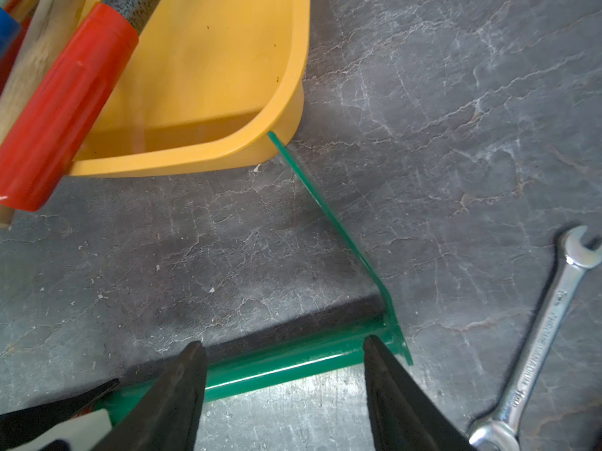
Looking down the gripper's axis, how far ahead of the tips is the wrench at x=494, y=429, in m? 0.017
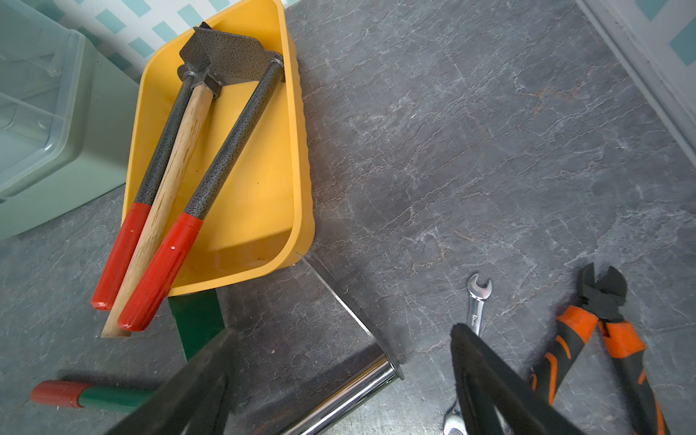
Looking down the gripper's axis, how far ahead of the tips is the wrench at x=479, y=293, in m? 0.109
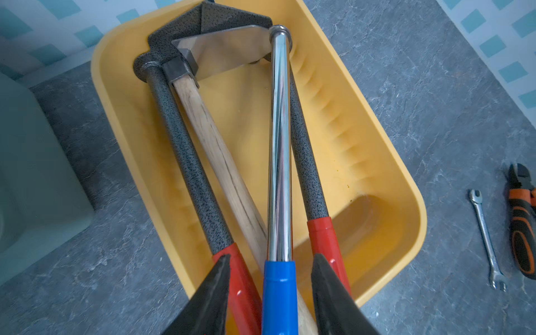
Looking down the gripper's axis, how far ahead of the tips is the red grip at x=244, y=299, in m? 0.030
